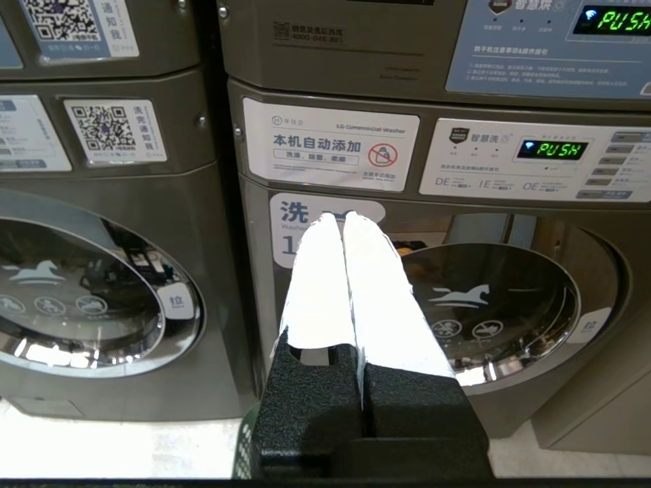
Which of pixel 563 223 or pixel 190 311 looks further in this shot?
pixel 190 311

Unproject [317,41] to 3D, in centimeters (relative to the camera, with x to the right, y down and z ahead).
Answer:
(-0.8, -19.0, 41.5)

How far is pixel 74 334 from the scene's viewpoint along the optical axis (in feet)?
2.804

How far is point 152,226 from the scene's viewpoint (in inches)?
25.18

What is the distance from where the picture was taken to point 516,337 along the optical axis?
84.8 cm

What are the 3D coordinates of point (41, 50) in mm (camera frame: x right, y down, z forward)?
(-289, -197, 437)

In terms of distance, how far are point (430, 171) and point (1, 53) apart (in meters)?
0.466

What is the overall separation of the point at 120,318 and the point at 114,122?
1.475 feet

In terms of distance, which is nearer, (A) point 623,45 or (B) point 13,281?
(A) point 623,45

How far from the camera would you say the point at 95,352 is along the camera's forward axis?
0.903 m

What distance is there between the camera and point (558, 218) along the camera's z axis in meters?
0.580

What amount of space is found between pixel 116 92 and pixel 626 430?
131.1 centimetres

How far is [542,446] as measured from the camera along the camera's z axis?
3.977 ft

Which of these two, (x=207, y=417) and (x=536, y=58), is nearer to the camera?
(x=536, y=58)

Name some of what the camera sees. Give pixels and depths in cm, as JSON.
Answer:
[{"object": "washers", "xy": [500, 306], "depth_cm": 76.5}]

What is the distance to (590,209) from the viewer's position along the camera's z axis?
56.6 centimetres

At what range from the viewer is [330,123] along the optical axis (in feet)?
1.575

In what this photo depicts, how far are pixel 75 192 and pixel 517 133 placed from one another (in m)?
0.545
